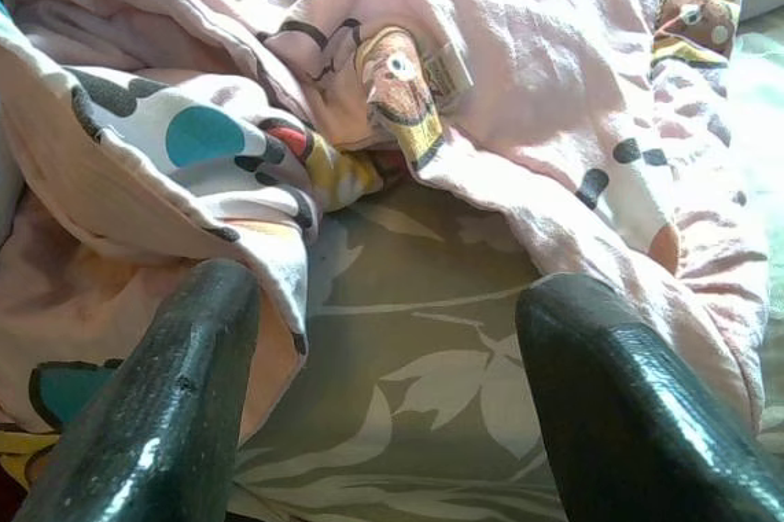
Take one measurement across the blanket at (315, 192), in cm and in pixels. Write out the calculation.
Real span ≈ 34.6 cm
Endpoints: (19, 209), (737, 168)
Apparent span = √((737 - 19)² + (209 - 168)²) = 719 px
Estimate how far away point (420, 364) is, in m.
0.251
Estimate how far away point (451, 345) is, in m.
0.249
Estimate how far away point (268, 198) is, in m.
0.210
